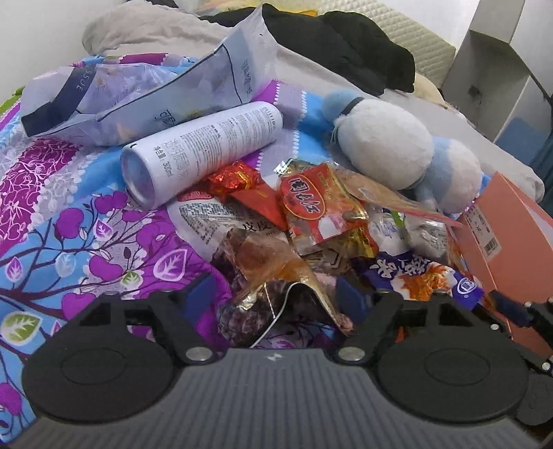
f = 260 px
- From this vantage point, how far off is the spot at pixel x=375, y=341?
A: 6 cm
B: 10 cm
C: 4 cm
D: 16 cm
- A: 6 cm
- What depth would a depth sensor at the camera report for the spot at pixel x=483, y=144?
A: 66 cm
B: 46 cm
C: 95 cm
D: 32 cm
- A: 66 cm
- what depth is the spot at pixel x=225, y=213 at
A: 10 cm
B: 4 cm
C: 21 cm
D: 2 cm
- C: 21 cm
- Judge whether the spot at pixel x=57, y=265 lies more than 7 cm away from the camera.
A: Yes
B: No
- A: Yes
